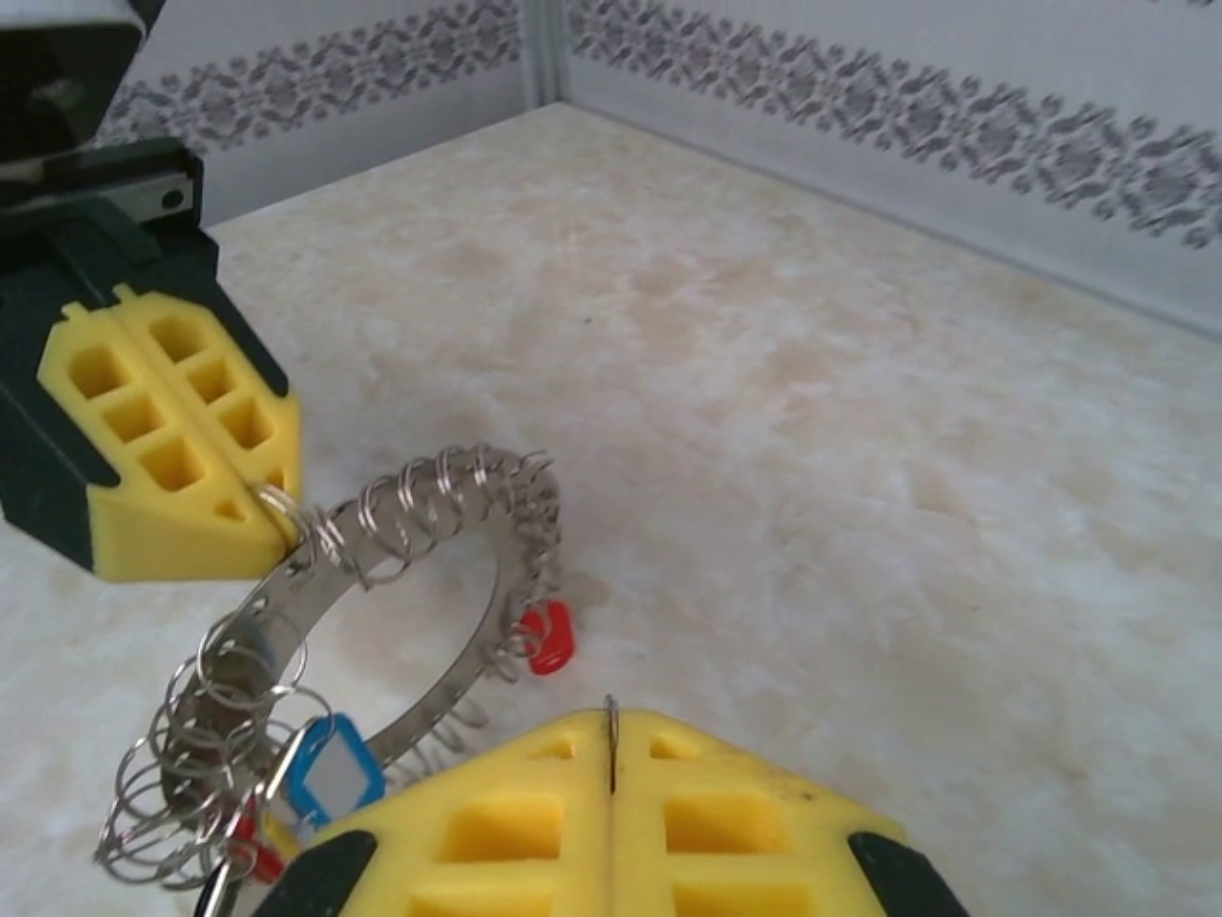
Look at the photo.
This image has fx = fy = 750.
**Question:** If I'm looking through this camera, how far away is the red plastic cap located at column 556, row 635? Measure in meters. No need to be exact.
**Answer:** approximately 0.33 metres

